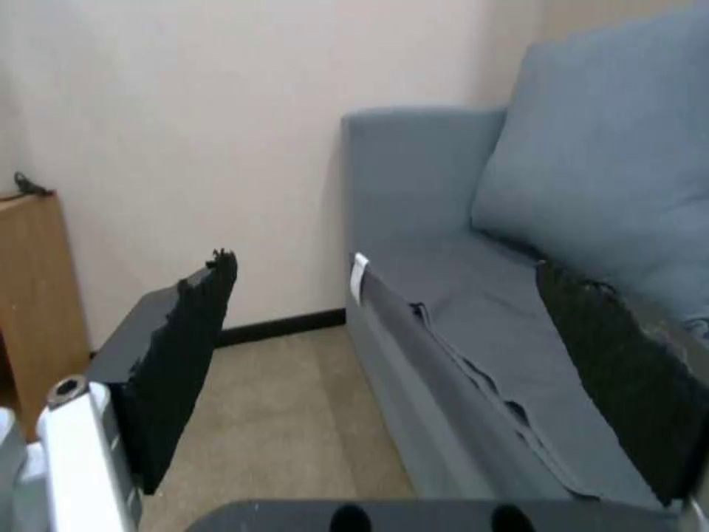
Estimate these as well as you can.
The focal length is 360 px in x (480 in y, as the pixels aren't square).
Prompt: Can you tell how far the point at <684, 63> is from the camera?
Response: 26 inches

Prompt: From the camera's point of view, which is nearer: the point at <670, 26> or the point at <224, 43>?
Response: the point at <670, 26>

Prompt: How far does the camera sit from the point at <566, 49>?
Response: 37 inches

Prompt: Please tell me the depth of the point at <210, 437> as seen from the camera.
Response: 35 inches

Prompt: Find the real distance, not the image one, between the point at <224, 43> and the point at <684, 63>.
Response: 43 inches

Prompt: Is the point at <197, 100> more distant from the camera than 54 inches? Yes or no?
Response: no

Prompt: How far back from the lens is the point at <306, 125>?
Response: 46 inches

